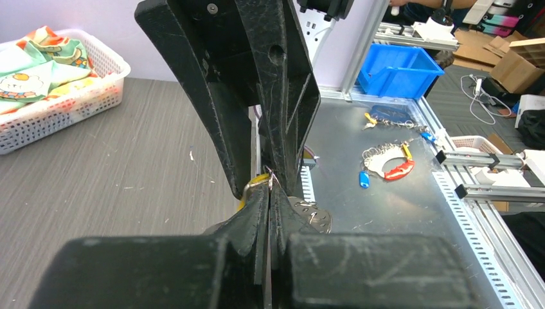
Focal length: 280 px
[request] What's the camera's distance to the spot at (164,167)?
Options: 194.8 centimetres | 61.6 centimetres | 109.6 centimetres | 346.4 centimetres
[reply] 61.6 centimetres
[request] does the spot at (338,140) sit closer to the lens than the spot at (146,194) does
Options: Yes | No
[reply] No
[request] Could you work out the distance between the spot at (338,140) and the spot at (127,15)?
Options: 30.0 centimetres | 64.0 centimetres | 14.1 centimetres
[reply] 64.0 centimetres
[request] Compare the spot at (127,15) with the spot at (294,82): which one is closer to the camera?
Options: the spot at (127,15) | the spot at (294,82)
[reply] the spot at (294,82)
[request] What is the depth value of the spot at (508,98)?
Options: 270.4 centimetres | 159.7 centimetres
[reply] 270.4 centimetres
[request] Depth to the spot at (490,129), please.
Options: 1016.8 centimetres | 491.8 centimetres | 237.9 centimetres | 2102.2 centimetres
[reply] 237.9 centimetres
